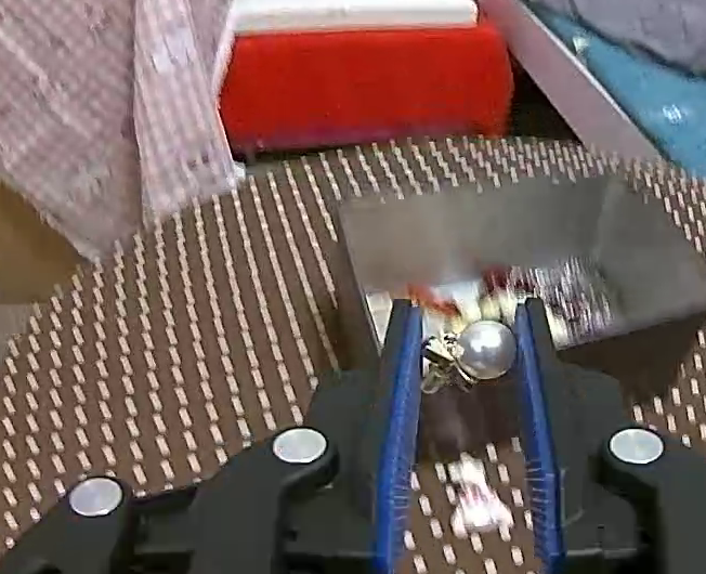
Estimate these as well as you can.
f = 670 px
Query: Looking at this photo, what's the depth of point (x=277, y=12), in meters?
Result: Estimated at 1.364 m.
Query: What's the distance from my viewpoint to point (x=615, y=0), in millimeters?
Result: 1225 mm or so.
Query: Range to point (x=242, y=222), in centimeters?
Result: Maybe 37.5 cm.
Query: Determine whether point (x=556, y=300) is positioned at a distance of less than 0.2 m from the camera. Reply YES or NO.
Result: NO
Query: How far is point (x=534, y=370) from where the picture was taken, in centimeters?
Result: Estimated at 9.8 cm.
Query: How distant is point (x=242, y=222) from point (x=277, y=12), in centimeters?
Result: About 113.8 cm apart.
